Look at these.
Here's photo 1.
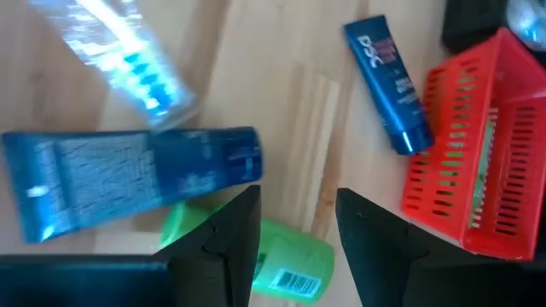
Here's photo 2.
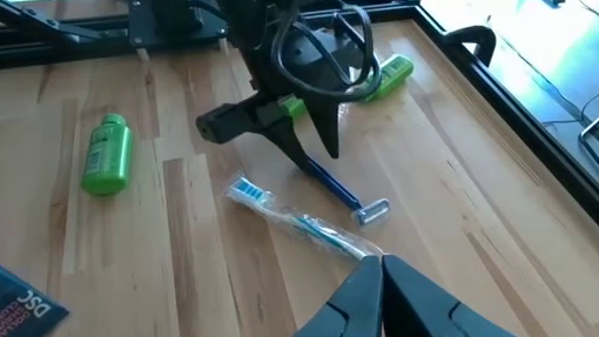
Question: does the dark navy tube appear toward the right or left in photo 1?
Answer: Right

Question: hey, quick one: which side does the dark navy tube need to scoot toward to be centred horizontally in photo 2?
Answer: Right

